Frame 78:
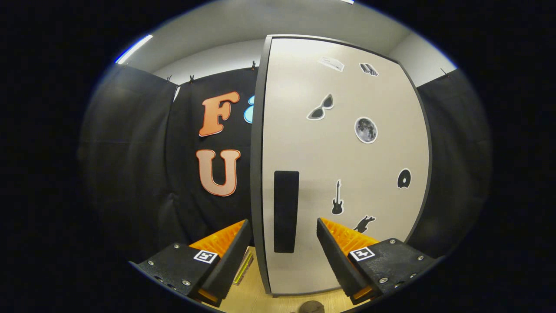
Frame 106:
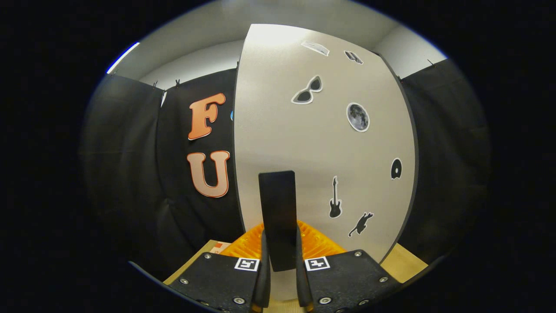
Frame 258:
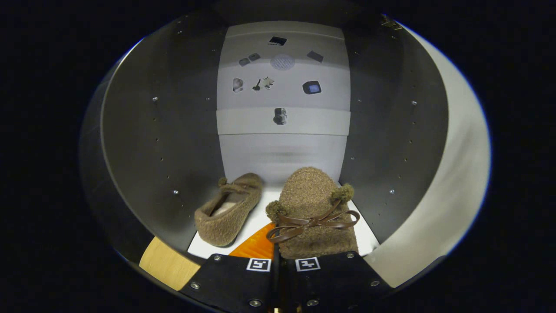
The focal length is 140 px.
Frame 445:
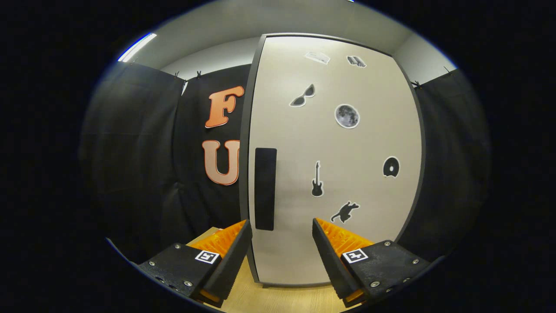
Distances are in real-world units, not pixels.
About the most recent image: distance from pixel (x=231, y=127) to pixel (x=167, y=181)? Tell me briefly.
It's about 69.5 centimeters.
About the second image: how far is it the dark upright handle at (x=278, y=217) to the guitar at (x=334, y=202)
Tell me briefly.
The distance is about 9.5 centimeters.
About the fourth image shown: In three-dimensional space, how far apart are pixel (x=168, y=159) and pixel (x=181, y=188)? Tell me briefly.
About 26.8 centimeters, straight-line.
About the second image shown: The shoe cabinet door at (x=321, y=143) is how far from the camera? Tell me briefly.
I'd estimate 18.3 centimeters.
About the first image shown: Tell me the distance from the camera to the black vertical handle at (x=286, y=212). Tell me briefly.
Maybe 17.1 centimeters.
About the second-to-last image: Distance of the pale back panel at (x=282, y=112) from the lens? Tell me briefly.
About 32.3 centimeters from the camera.
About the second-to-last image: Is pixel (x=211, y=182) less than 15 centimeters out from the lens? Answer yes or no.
no
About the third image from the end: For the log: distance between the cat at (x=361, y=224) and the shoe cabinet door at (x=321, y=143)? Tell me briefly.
Just about 16.6 centimeters.
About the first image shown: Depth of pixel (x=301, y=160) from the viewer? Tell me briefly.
Maybe 19.8 centimeters.
